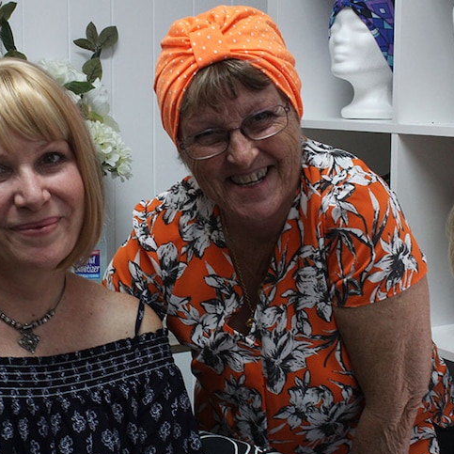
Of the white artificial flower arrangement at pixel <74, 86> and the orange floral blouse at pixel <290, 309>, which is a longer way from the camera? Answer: The white artificial flower arrangement
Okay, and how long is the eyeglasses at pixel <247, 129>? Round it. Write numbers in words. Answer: Thirteen centimetres
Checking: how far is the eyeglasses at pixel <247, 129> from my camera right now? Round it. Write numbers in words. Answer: One hundred forty-seven centimetres
